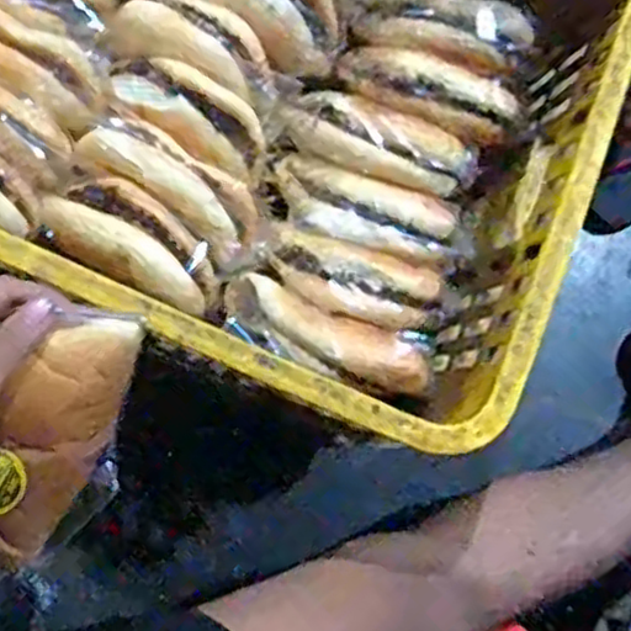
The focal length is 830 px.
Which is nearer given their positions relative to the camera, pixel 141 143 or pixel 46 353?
pixel 46 353

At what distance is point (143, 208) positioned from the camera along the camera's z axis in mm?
577

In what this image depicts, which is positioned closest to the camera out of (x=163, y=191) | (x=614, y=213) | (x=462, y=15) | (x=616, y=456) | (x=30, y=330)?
(x=30, y=330)

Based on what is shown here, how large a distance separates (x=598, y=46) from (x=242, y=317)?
326 mm

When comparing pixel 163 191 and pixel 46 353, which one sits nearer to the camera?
pixel 46 353

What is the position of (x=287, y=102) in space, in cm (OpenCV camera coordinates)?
(-2.4, -17.2, 66.4)

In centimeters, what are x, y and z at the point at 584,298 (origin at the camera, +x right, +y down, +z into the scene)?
(26.7, -2.1, 91.2)

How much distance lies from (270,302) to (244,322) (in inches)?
0.92

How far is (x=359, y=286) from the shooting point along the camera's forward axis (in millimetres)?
605

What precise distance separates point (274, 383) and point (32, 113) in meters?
0.262

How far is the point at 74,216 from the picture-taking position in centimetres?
56.8

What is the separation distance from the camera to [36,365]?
1.235 feet

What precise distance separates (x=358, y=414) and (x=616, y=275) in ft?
1.627

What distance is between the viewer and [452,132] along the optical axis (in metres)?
0.651

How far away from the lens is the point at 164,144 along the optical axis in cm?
59.4

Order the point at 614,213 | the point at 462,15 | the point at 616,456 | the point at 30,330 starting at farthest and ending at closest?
the point at 614,213 → the point at 616,456 → the point at 462,15 → the point at 30,330

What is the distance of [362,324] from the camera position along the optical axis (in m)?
0.599

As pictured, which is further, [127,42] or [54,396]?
[127,42]

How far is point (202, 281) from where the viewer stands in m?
0.605

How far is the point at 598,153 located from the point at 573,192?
34 millimetres

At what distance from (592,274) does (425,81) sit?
0.369 meters

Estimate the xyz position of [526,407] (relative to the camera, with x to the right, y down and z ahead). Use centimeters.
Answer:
(20.4, 8.8, 89.1)

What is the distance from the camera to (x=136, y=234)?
0.569 m
